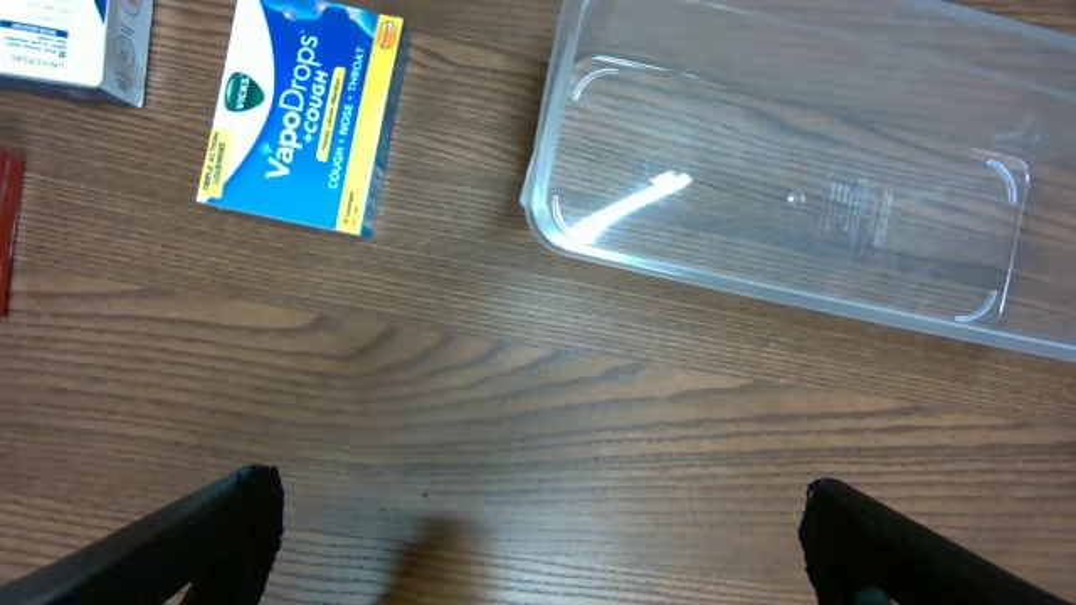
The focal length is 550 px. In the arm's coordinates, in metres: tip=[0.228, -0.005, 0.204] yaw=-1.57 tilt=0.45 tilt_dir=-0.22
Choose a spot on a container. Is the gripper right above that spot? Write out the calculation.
Container: at (804, 153)
Spot straight below the gripper: (497, 356)
Offset right in the picture ≈ 0.180 m
Offset up in the picture ≈ 0.120 m
Picture right, in the arm's axes = (cos(yaw), sin(yaw)) = (cos(-1.57), sin(-1.57)) = (0.001, -1.000)
Picture up, in the arm's axes = (-sin(yaw), cos(yaw)) = (1.000, 0.001)
Move = offset right × picture right + offset up × picture up = 0.180 × (0.001, -1.000) + 0.120 × (1.000, 0.001) = (0.120, -0.180) m
Target = tip + move = (0.228, -0.005) + (0.120, -0.180) = (0.348, -0.185) m
Distance to move = √(0.120² + (-0.180)²) = 0.216 m
Lined up (within 0.02 m)? 0.216 ≥ 0.02, so no
